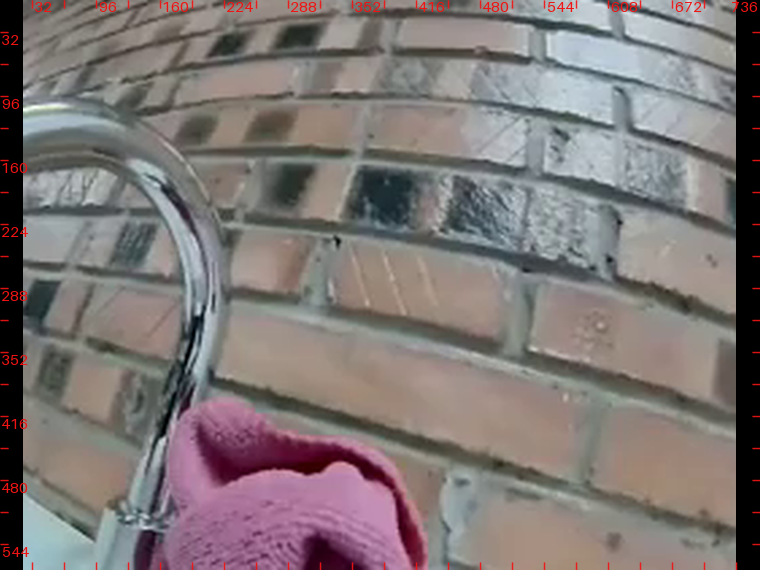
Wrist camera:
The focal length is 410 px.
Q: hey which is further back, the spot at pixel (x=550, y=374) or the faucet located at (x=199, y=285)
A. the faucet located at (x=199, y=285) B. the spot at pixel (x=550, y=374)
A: B.
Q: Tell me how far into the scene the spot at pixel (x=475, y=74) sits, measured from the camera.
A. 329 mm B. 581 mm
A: A.
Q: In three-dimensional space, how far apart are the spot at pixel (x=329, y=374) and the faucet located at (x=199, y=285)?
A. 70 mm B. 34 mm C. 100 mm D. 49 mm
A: C.
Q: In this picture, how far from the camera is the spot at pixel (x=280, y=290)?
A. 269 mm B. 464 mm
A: A.
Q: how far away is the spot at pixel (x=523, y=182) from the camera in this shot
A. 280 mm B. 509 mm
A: A.
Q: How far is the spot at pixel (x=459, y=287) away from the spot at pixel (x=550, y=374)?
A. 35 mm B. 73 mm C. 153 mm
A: B.
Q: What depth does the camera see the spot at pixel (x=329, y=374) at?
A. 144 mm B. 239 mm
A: B.
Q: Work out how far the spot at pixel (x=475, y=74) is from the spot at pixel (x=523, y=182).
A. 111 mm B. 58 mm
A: A.
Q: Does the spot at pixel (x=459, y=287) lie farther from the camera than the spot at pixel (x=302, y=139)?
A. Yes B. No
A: B.
